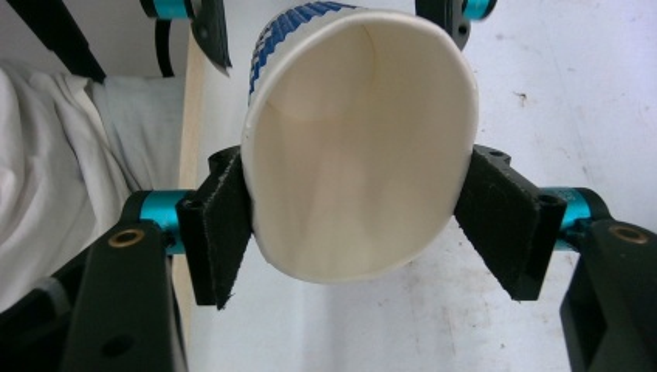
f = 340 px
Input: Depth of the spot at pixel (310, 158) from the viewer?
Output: 14.5 centimeters.
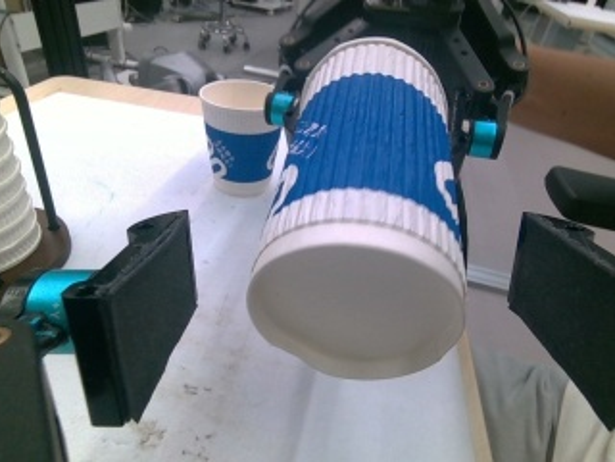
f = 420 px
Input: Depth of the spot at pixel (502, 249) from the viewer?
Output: 155.1 centimeters.
